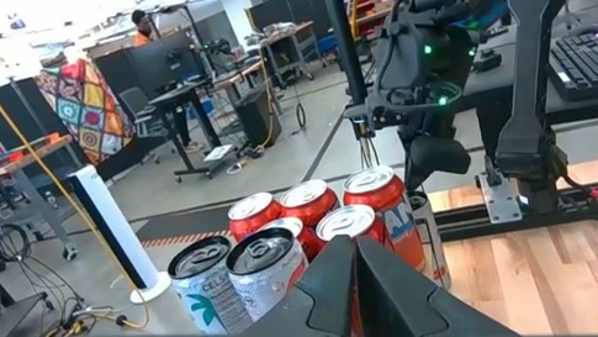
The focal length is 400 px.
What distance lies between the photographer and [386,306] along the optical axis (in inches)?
2.82

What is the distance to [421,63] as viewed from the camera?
41.8 cm

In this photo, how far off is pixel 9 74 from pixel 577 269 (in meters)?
5.806

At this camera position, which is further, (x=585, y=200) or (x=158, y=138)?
(x=158, y=138)

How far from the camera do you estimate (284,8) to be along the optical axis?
5.727 m

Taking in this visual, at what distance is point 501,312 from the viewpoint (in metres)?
0.517

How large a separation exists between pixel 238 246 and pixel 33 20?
5816 millimetres

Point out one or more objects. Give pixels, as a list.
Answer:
- cans (287, 224)

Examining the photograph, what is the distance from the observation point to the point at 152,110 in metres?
4.116

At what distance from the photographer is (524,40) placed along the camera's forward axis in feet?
1.846

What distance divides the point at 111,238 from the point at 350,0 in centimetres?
208.7

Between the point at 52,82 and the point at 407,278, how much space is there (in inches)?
231.79

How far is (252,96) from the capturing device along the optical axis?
14.817 ft

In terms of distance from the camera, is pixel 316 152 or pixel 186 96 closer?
pixel 316 152

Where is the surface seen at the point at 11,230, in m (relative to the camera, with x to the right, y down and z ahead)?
(-2.374, 0.512, 3.364)

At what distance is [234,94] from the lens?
4.672 meters

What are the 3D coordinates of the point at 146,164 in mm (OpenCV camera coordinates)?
(-2106, -47, 5608)

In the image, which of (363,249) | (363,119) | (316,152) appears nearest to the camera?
(363,249)
